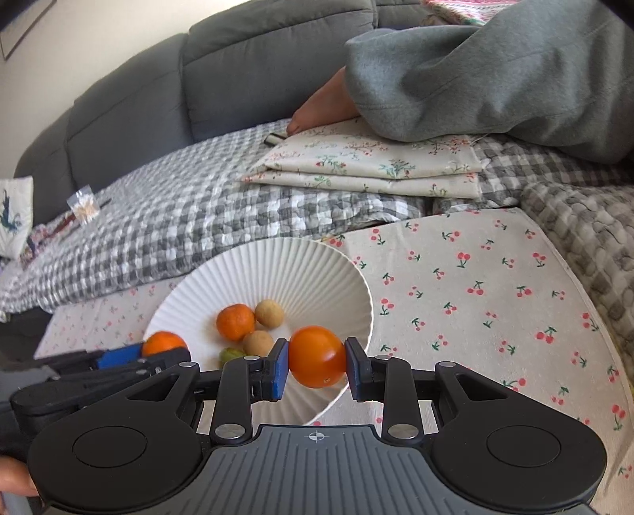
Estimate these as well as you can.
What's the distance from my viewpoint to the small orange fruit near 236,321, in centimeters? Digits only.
25.5
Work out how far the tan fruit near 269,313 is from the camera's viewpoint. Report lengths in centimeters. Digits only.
26.0
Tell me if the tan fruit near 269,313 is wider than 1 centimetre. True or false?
True
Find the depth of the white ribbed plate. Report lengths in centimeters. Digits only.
27.2
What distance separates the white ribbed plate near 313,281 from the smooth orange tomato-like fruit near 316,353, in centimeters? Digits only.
14.7
